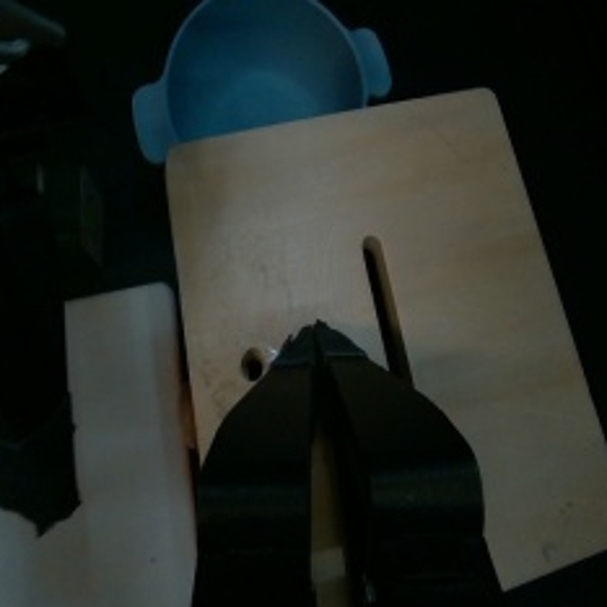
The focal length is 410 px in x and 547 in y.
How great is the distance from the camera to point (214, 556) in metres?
0.071

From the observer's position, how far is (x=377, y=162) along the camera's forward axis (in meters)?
0.160

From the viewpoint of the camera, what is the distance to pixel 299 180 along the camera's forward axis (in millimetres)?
154

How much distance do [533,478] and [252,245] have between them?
4.55 inches

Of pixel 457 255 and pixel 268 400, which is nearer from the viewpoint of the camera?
pixel 268 400

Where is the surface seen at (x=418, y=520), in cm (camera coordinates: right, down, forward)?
(2.0, 2.9, 7.2)

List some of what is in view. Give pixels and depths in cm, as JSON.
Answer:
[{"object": "wooden box", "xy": [455, 289], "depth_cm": 15.3}]

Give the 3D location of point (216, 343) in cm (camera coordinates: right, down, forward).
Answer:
(-2.9, 1.0, 13.6)

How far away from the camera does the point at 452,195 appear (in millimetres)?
162

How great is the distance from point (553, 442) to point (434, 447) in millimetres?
96

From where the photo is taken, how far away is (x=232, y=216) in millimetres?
147

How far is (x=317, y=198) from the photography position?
15.3 cm

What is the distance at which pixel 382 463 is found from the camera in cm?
7.5

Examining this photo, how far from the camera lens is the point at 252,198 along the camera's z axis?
0.491 ft

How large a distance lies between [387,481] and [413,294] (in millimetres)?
86

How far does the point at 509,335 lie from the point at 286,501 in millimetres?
115

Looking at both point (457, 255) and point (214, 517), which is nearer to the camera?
point (214, 517)
